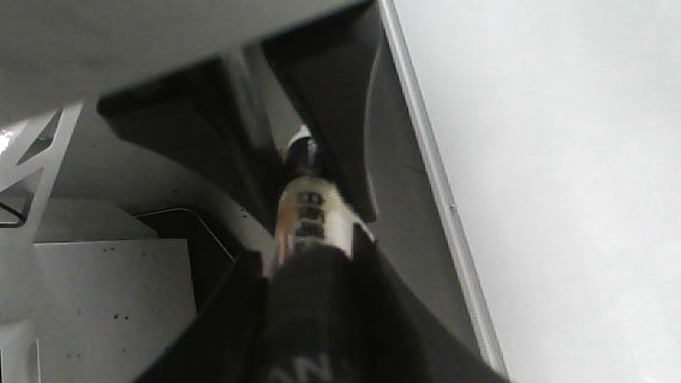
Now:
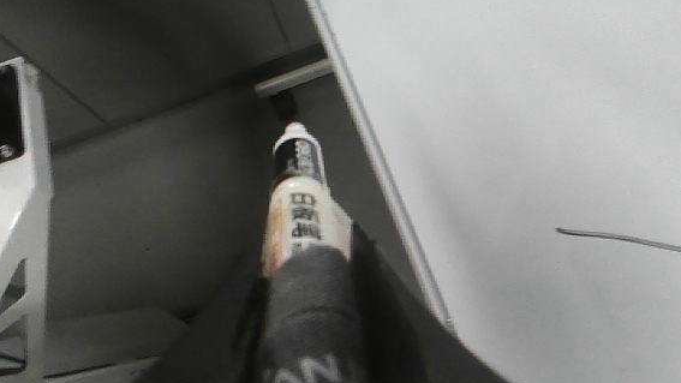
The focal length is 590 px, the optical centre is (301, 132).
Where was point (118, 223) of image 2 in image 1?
hidden
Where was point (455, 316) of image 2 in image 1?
[457, 208]
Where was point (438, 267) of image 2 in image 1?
[447, 167]
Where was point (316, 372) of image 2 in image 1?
on the gripper
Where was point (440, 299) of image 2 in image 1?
[443, 194]
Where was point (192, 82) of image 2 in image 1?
out of view
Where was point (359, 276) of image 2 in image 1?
on the gripper
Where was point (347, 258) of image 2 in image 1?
on the gripper
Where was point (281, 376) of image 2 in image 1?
on the gripper
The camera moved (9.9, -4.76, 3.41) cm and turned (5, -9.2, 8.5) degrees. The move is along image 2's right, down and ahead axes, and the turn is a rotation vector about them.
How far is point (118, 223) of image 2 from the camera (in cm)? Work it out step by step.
Match in image 1: hidden, so can't triangulate
Depth ≈ 122.5 cm
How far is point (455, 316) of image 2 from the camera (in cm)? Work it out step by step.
Match in image 1: (457, 208)
Lens distortion: small
With the camera's turn undone = (457, 208) rotated by (-5, 9.2, -8.5) degrees = (581, 234)
Shift in x = 581 - 455 = 126 px
Pixels from centre = 581 - 301 = 280 px
Depth = (focal length × move right - pixels from centre × move ahead) / shift = (590 × 9.9 - 280 × 3.41) / 126 = (5841 - 954.8) / 126 = 4886.2 / 126 = 38.8 cm
